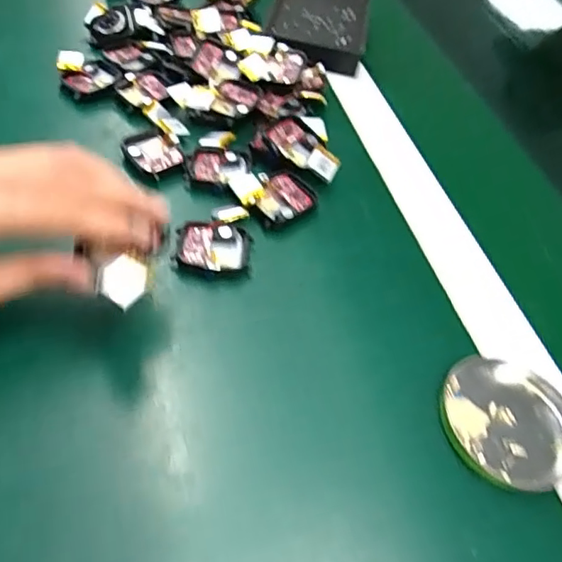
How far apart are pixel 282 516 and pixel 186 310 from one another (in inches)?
4.68

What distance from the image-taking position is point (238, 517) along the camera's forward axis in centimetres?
25.7

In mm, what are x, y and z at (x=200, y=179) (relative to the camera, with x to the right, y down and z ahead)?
(-57, -70, 365)

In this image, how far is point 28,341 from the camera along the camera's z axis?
0.283 meters

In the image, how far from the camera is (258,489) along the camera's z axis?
26.8 cm

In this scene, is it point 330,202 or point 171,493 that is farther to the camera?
point 330,202

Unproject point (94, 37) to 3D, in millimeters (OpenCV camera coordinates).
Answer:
(-167, -218, 452)

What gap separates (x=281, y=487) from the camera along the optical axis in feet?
0.891

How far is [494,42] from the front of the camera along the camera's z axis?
1.194 m

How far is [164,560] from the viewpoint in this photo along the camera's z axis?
236mm

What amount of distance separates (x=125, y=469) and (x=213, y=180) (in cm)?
19.5

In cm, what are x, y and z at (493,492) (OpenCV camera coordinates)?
(10.0, 10.1, 28.3)

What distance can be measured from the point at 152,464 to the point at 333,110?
0.312m

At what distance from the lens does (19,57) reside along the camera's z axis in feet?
1.446

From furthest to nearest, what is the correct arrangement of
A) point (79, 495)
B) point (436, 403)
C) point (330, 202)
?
point (330, 202) > point (436, 403) > point (79, 495)

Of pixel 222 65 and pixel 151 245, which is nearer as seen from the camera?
pixel 151 245

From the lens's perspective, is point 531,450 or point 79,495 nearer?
point 79,495

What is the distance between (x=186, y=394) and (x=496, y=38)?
3.882ft

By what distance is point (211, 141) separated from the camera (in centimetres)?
38.5

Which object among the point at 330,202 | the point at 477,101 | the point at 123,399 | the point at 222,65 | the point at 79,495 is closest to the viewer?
the point at 79,495

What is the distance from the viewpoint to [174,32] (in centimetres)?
44.5

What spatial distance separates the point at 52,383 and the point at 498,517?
0.746ft
